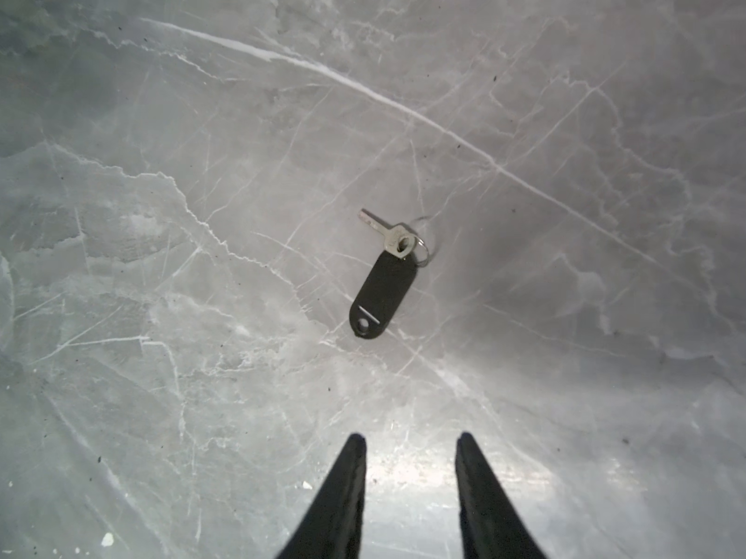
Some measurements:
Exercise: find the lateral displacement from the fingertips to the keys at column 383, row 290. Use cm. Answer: Left 1.1 centimetres.
